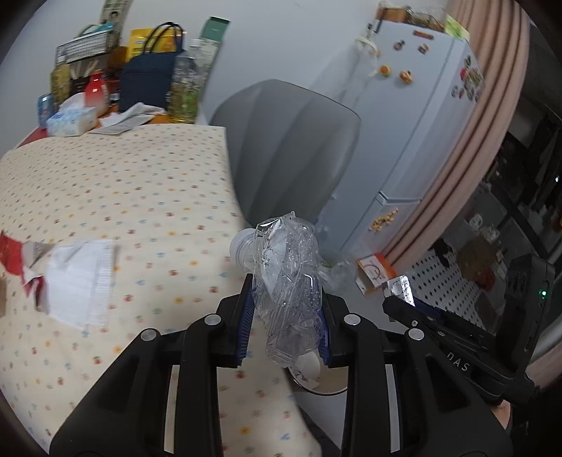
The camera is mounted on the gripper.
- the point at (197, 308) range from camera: 18.3 centimeters
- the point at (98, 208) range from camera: 21.4 centimeters
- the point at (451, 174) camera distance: 91.2 centimeters
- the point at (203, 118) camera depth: 55.2 centimeters
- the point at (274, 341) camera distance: 9.9 centimeters
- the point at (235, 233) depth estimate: 27.0 centimeters
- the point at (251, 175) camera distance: 68.1 centimeters
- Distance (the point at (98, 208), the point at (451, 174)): 142.0 centimeters
